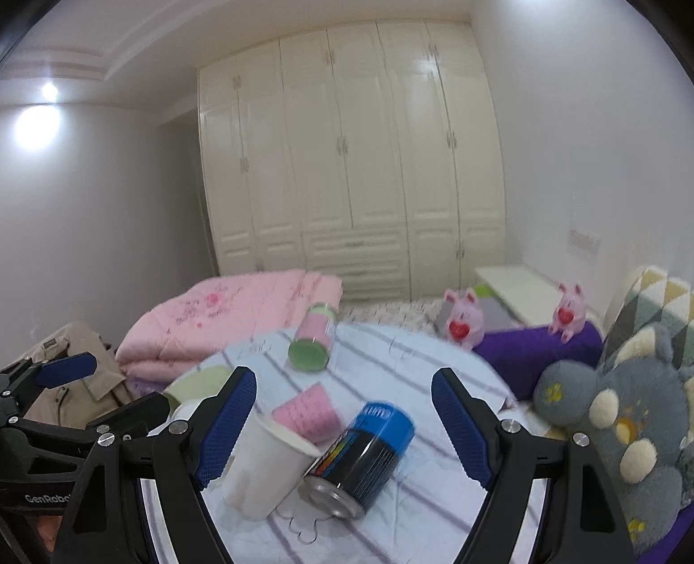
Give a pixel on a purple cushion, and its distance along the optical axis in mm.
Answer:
(526,355), 607 mm

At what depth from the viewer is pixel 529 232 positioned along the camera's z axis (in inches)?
58.85

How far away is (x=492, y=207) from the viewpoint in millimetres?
1835

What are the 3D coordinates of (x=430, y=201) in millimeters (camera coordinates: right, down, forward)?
(607, -596, 1897)

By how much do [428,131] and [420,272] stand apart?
107.8 centimetres

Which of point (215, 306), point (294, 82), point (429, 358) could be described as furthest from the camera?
point (294, 82)

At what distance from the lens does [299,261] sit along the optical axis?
7.091 ft

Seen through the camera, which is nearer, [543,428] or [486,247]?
[543,428]

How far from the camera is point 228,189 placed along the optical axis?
6.725ft

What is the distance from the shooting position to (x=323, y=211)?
6.633 feet

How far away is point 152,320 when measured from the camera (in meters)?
1.018

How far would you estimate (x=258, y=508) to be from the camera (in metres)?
0.169

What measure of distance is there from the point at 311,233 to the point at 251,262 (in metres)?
0.583

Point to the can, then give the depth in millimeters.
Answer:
(361, 458), 197 millimeters

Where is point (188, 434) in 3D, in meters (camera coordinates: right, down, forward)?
(-0.049, 0.046, 0.066)

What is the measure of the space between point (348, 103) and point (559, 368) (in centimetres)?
202.5

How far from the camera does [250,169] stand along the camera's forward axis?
6.492 ft

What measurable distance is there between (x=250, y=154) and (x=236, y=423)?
2257mm

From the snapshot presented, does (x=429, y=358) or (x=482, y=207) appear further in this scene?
(x=482, y=207)
